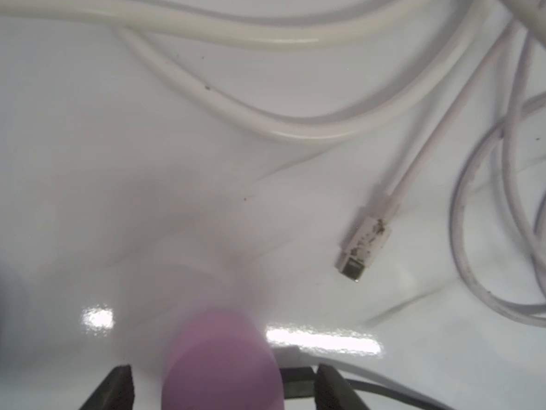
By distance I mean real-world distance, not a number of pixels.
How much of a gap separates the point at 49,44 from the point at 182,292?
0.090 meters

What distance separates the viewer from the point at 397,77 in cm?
12.4

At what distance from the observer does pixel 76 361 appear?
4.12 inches

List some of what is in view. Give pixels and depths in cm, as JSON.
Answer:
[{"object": "loose white connector", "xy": [363, 246], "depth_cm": 12.8}, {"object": "pink headset case", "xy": [221, 401], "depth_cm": 9.1}]

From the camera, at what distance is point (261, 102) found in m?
0.111

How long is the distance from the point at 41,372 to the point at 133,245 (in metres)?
0.056

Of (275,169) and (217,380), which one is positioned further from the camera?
(275,169)

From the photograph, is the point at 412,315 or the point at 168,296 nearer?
the point at 168,296

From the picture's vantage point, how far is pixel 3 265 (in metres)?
0.095

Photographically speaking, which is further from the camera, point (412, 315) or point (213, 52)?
point (412, 315)

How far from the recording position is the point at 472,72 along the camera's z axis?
0.132m

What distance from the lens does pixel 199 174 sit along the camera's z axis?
0.109m

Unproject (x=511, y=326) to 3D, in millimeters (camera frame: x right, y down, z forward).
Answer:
(101, 49, 152)

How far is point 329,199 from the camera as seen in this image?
0.402 ft

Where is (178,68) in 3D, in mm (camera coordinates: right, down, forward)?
(-32, -42, 100)

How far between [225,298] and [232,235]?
23 mm

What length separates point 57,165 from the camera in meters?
0.096

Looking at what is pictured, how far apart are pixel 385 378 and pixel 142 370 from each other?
0.328 ft
